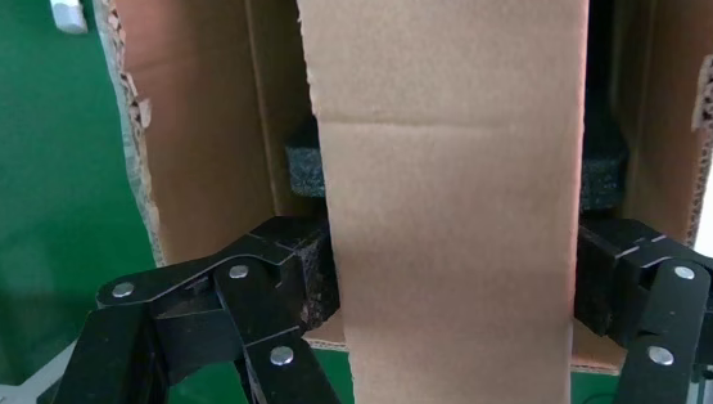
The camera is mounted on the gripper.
does the camera sit more than 300 millimetres from point <281, 50>
(yes/no) Yes
does the camera sit more than 200 millimetres from point <257, 143>
(yes/no) Yes
does the camera sit more than 900 millimetres from point <639, 128>
(yes/no) No
does the camera sit more than 600 millimetres from point <194, 234>
(yes/no) No
does the camera sit more than 3000 millimetres from point <70, 317>
(yes/no) No
does the camera sit more than 300 millimetres from point <219, 61>
(yes/no) Yes
From where this photo was taken, how far away is point <45, 251>? 1518 millimetres
Kindly provide the distance between point <639, 128> and point <194, 234>. 310 millimetres
